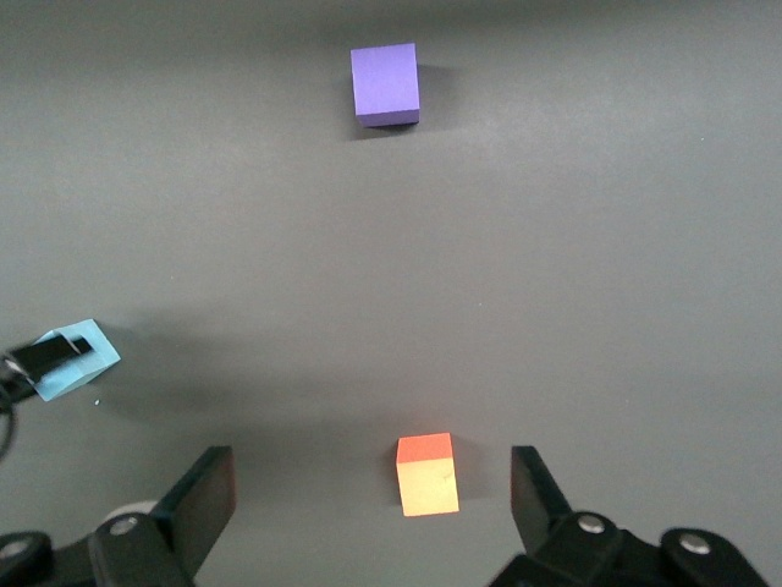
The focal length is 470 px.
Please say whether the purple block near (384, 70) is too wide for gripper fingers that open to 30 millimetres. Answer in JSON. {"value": true}
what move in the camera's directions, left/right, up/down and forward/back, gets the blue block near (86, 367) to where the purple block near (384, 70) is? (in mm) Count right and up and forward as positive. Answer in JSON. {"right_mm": 334, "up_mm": 304, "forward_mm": -54}
